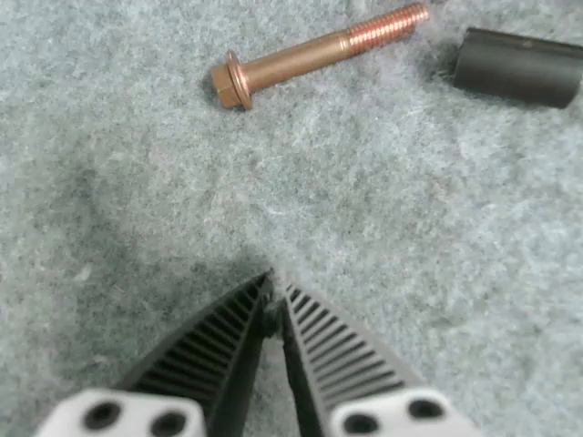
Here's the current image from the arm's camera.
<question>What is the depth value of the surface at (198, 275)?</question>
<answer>Somewhere near 13.8 cm.</answer>
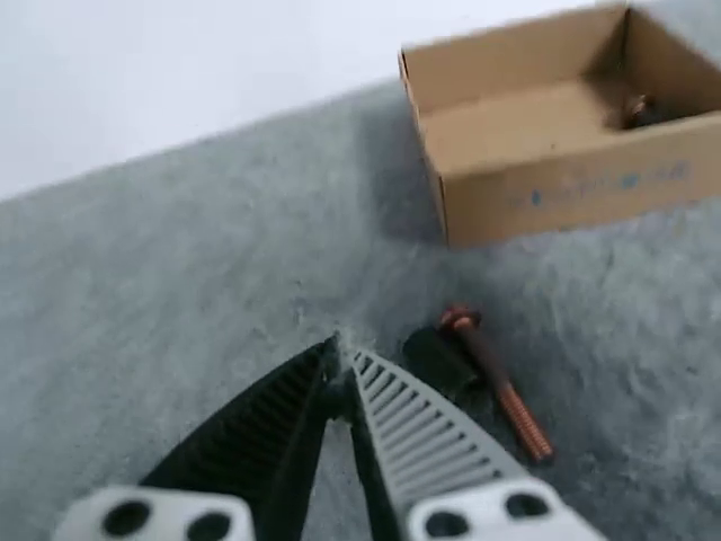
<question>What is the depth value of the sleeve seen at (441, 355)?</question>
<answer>Somewhere near 20.6 cm.</answer>
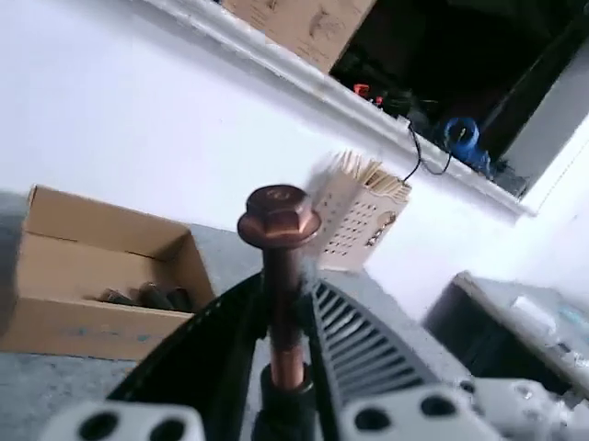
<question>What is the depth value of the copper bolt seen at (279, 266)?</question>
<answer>Somewhere near 11.2 cm.</answer>
